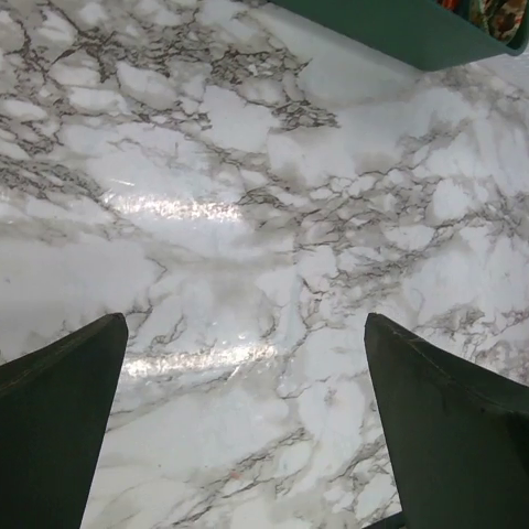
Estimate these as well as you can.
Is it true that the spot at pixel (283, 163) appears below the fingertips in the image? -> No.
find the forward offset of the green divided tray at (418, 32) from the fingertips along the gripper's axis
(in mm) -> 278 mm.
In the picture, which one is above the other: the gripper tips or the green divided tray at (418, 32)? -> The green divided tray at (418, 32).
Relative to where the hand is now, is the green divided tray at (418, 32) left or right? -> Right.
